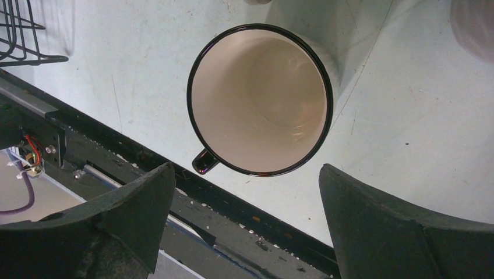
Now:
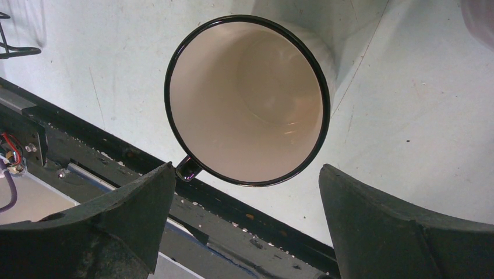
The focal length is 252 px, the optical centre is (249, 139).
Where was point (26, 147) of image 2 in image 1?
[46, 148]
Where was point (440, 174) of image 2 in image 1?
[438, 176]
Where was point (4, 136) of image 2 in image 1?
[27, 138]
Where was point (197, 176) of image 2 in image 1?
[208, 175]
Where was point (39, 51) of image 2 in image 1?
[67, 59]
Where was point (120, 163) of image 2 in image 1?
[134, 164]
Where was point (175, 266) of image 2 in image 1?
[181, 269]
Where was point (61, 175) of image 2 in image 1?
[76, 176]
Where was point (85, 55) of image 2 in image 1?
[109, 63]
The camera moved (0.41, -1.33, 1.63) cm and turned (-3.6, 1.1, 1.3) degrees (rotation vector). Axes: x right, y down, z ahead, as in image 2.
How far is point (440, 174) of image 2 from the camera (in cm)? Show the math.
In image 1: (438, 176)
Lens distortion: small
Without the rotation = (438, 176) rotated by (3.6, -1.1, -1.3) degrees = (430, 155)
Parallax in y = 155 - 174 = -19 px
Pixels from centre = 155 - 139 = 16 px
Depth = (focal length × move down - pixels from centre × move ahead) / parallax = (252 × (-1.33) - 16 × 1.63) / (-19) = (-335.16 - 26.08) / (-19) = -361.24 / (-19) = 19.0 cm
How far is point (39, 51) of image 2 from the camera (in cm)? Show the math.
In image 1: (67, 59)
Lens distortion: small
Without the rotation = (67, 59) rotated by (3.6, -1.1, -1.3) degrees = (53, 44)
Parallax in x = 53 - 39 = 14 px
Pixels from centre = 53 - 249 = -196 px
Depth = (focal length × move right - pixels from centre × move ahead) / parallax = (252 × 0.41 - (-196) × 1.63) / 14 = (103.32 - (-319.48)) / 14 = 422.8 / 14 = 30.2 cm
